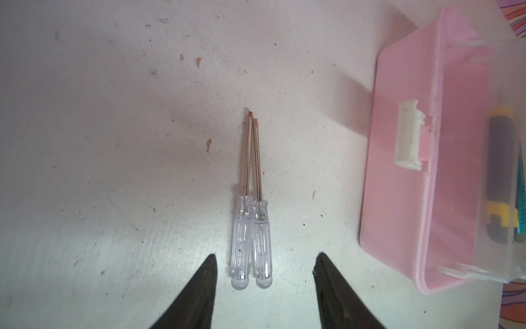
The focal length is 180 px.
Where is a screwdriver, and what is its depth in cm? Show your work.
Pixel: (262, 225)
Edges: (254, 118), (264, 288)
Span in the image = √((264 - 254)² + (288 - 118)²) = 170 px
Actual span ≈ 15.1 cm
Distance = focal length · actual span / span in the image = 180 · 15.1 / 170 = 16.0 cm
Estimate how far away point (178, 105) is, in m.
0.147
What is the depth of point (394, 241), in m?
0.191
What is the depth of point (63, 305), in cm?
12.0
